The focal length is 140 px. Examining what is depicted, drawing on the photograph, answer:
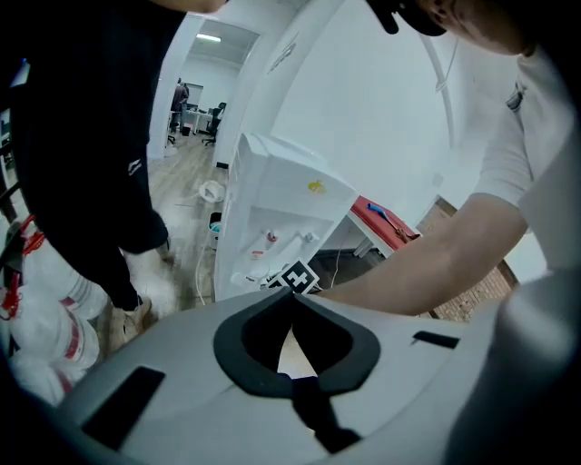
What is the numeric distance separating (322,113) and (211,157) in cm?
284.8

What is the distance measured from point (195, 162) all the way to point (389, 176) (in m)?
2.864

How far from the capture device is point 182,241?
0.888 metres

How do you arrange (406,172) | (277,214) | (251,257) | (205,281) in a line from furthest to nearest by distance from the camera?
(406,172), (205,281), (251,257), (277,214)

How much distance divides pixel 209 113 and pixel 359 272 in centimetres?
571.7

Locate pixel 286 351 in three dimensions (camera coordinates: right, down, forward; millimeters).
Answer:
(-25, 679, 625)

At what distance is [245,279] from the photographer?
43.2 centimetres

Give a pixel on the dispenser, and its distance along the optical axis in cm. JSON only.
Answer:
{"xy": [272, 218], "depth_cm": 31.1}

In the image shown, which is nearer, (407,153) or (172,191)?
(407,153)

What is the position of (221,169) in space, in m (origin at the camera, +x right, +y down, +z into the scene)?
(-1.240, -1.106, 2.199)

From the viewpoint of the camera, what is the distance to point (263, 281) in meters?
0.402

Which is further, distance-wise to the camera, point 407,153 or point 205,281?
point 407,153

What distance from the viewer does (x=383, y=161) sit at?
86.2 cm

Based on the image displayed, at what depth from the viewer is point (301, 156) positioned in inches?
10.68

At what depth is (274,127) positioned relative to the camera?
51.2cm

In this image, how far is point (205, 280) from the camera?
76.4 cm

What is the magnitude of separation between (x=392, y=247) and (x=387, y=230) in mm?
127

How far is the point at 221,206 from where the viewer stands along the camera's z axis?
1.411 m
